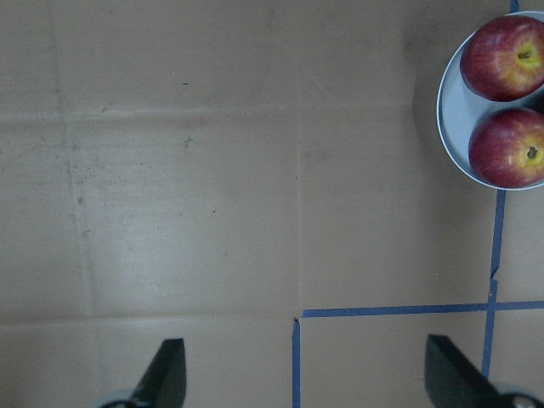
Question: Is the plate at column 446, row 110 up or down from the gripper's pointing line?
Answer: up

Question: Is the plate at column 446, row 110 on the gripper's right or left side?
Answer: right

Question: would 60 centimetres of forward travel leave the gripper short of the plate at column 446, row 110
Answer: no

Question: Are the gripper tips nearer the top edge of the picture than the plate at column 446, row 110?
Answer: no

